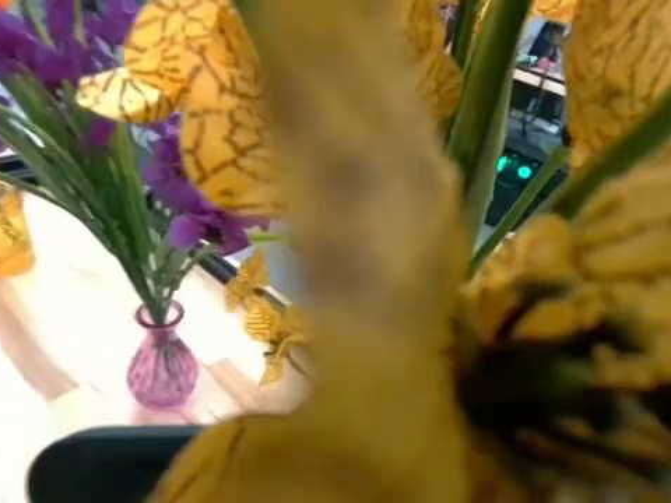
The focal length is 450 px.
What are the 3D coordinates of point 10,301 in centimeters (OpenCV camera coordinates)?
(-36.4, 5.6, 52.9)

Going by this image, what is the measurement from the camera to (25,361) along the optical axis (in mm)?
466

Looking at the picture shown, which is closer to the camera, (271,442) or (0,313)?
(271,442)

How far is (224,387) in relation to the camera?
0.477 meters

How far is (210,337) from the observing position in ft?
1.747

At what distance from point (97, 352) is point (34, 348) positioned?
0.059 meters

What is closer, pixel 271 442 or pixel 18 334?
pixel 271 442

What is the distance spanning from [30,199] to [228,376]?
0.455 metres

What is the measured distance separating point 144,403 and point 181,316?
84 millimetres

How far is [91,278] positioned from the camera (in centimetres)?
58.1

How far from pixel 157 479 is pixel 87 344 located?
0.528 metres

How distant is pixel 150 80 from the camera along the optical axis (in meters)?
0.105

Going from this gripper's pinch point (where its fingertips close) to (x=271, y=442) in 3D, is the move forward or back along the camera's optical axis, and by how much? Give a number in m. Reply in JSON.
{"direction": "back", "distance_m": 0.073}

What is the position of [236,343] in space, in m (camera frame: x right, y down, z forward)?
(-0.113, 0.106, 0.531)

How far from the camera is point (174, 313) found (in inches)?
15.72

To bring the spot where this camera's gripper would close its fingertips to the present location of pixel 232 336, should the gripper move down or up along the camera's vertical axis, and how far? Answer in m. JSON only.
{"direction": "down", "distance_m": 0.080}

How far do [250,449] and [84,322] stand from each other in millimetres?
560

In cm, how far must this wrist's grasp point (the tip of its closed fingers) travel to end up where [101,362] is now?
46.3

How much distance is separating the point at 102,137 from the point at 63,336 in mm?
315

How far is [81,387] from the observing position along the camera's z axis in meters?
0.452

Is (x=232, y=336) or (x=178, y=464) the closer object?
(x=178, y=464)

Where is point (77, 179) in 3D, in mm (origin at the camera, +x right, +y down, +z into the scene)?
(-157, -44, 286)

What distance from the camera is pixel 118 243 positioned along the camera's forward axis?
12.60 inches

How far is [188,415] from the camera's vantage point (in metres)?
0.445

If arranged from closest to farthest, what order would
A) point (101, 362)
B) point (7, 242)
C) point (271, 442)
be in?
point (271, 442), point (101, 362), point (7, 242)

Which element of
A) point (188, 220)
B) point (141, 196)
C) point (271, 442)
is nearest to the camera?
point (271, 442)

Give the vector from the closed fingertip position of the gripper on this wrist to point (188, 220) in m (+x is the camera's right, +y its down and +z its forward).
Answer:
(-0.084, -0.034, 0.102)
